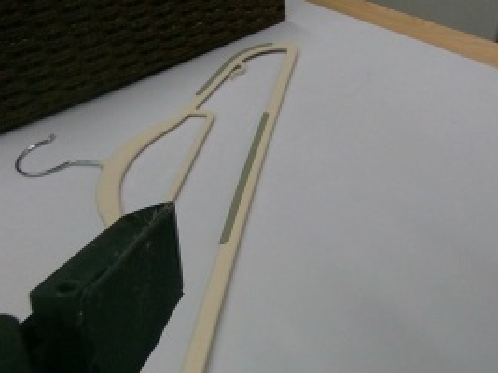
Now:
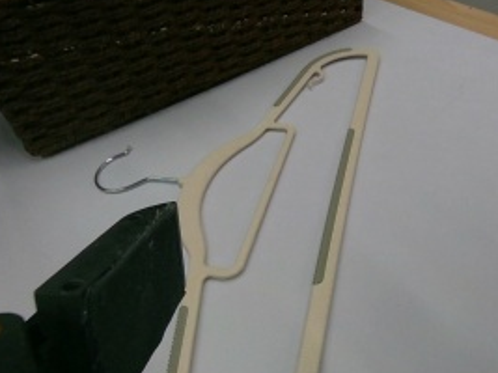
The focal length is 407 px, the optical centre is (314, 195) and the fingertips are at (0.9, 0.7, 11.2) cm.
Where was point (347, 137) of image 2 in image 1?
[262, 119]
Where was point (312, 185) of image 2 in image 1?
[226, 162]
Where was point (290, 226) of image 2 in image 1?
[203, 198]
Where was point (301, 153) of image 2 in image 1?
[218, 136]
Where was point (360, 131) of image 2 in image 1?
[275, 114]
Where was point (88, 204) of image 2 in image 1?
[9, 189]
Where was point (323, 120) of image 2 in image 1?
[242, 106]
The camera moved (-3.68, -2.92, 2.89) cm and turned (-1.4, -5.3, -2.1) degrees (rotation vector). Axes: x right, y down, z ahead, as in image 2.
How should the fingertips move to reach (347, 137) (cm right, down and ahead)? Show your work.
In image 1: (262, 119)
Lens distortion: small
With the camera's turn undone = (262, 119) rotated by (1.4, 5.3, 2.1) degrees = (303, 108)
Shift in x = 303 − 347 = -44 px
Pixels from centre = 303 − 314 = -11 px
Depth = (focal length × move right − pixels from centre × move ahead) / shift = (407 × (-3.68) − (-11) × 2.89) / (-44) = (-1497.76 − (-31.79)) / (-44) = -1465.97 / (-44) = 33.3 cm
Right of the camera = (x − centre x) × depth / focal length = (347 − 314) × 33.3 / 407 = 2.7 cm
Down from the camera = (y − centre y) × depth / focal length = (137 − 195) × 33.3 / 407 = -4.7 cm
From the fingertips = (right, down, depth) − fingertips = (2.7, -4.7, 33.3) − (0.9, 0.7, 11.2) = (1.8, -5.4, 22.1) cm
If I closed now, would that point be between the fingertips? no
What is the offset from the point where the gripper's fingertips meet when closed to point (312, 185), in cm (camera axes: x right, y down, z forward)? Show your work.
In image 1: (226, 162)
Lens distortion: small
With the camera's turn undone = (226, 162) rotated by (1.4, 5.3, 2.1) degrees = (266, 150)
Shift in x = 266 − 312 = -46 px
Pixels from centre = 266 − 314 = -48 px
Depth = (focal length × move right − pixels from centre × move ahead) / shift = (407 × (-3.68) − (-48) × 2.89) / (-46) = (-1497.76 − (-138.72)) / (-46) = -1359.04 / (-46) = 29.5 cm
Right of the camera = (x − centre x) × depth / focal length = (312 − 314) × 29.5 / 407 = -0.1 cm
Down from the camera = (y − centre y) × depth / focal length = (185 − 195) × 29.5 / 407 = -0.7 cm
From the fingertips = (right, down, depth) − fingertips = (-0.1, -0.7, 29.5) − (0.9, 0.7, 11.2) = (-1.0, -1.4, 18.3) cm
If I closed now, would that point be between the fingertips? no
